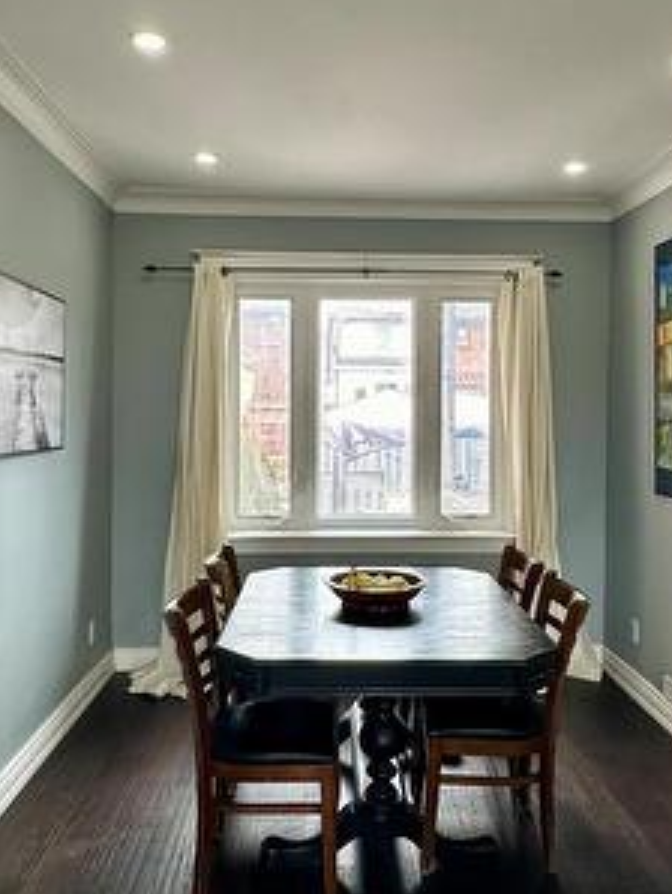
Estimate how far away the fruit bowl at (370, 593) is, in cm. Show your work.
Endpoints: (328, 585), (423, 585)
Actual span: about 33.2 cm
Span in pixels = 423 - 328 = 95 px
Focal length: about 830 px
Distance from the camera = focal length * actual span / span in pixels = 830 * 33.2 / 95 = 290.1 cm
